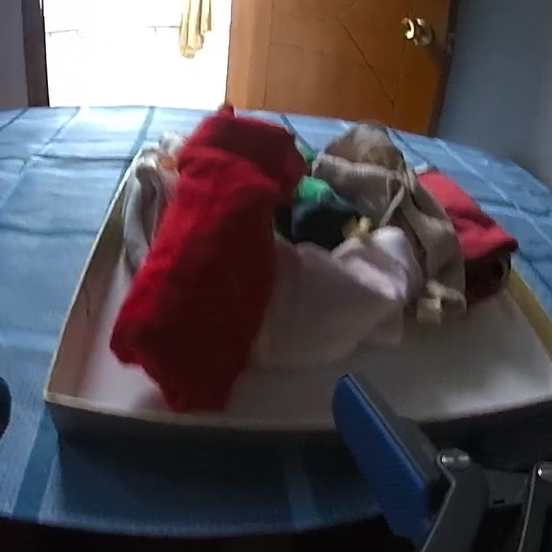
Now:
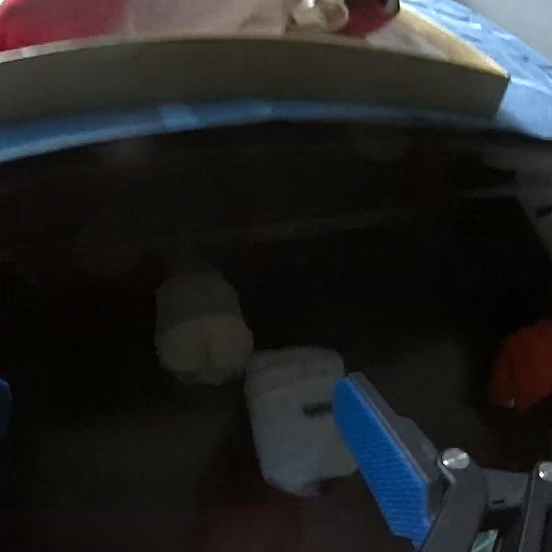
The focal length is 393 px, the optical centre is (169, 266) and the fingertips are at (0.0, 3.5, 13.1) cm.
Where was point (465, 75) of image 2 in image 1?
[550, 400]
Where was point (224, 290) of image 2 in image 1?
out of view
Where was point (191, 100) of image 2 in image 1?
[311, 468]
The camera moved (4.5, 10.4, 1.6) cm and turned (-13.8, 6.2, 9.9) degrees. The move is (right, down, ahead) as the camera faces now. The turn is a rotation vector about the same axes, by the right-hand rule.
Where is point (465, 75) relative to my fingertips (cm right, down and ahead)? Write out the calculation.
In image 1: (550, 400)
Lens distortion: too large to triangulate
Depth by eye ≈ 14.4 cm
Right of the camera ≈ 15.6 cm
Down from the camera ≈ -10.1 cm
Offset = (right, down, depth) - fingertips = (15.6, -10.1, 14.4) - (0.0, 3.5, 13.1) = (15.6, -13.6, 1.3) cm
Between the fingers? no
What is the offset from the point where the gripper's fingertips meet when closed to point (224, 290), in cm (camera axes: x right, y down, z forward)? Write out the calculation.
In image 1: out of view, so can't triangulate
Depth by eye ≈ 23.6 cm
Right of the camera = (x - centre x) * depth / focal length = (224 - 169) * 23.6 / 393 = 3.3 cm
Down from the camera = (y - centre y) * depth / focal length = (290 - 266) * 23.6 / 393 = 1.4 cm
Offset = (right, down, depth) - fingertips = (3.3, 1.4, 23.6) - (0.0, 3.5, 13.1) = (3.3, -2.1, 10.5) cm
Between the fingers? no
